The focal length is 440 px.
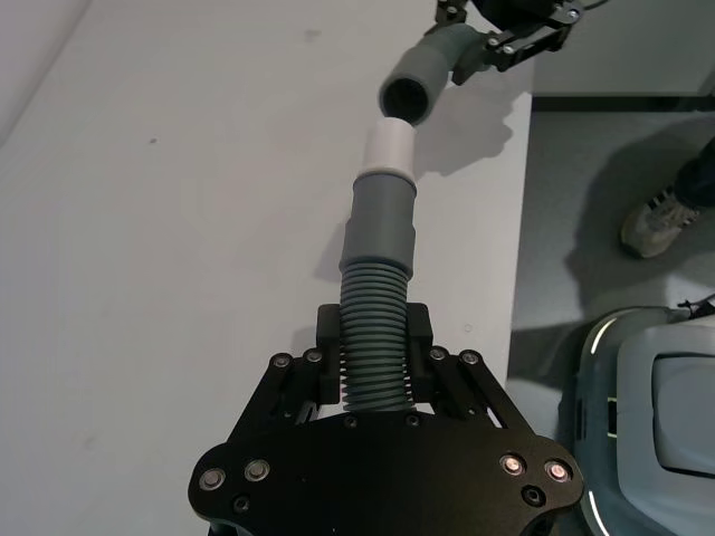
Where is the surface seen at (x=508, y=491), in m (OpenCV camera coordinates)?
(0.035, 0.051, 0.099)

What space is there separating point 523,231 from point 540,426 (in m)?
0.419

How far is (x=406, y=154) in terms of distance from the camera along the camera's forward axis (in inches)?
7.11

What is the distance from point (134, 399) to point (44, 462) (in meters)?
0.061

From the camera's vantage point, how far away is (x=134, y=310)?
0.296 metres

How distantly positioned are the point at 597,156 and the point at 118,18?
102.9 centimetres

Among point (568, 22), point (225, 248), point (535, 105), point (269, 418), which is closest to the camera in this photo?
point (269, 418)

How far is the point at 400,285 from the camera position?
0.165m

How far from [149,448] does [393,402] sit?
0.612 ft

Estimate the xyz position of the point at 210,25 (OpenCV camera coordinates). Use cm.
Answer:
(-12.8, -21.5, 38.4)

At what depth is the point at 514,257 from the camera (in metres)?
0.286

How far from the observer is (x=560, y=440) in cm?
84.0

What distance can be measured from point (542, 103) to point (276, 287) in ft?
3.476

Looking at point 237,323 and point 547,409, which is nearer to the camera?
point 237,323

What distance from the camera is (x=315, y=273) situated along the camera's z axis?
29.6 cm

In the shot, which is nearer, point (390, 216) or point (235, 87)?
point (390, 216)

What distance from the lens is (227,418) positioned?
0.857ft

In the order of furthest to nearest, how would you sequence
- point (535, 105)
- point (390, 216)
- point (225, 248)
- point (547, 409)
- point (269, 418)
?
point (535, 105) > point (547, 409) > point (225, 248) > point (390, 216) > point (269, 418)

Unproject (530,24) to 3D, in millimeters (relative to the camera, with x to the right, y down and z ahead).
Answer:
(99, -140, 249)

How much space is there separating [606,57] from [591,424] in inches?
30.28

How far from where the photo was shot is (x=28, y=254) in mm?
319

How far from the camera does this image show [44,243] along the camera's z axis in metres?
0.321

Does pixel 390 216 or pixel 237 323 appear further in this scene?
pixel 237 323
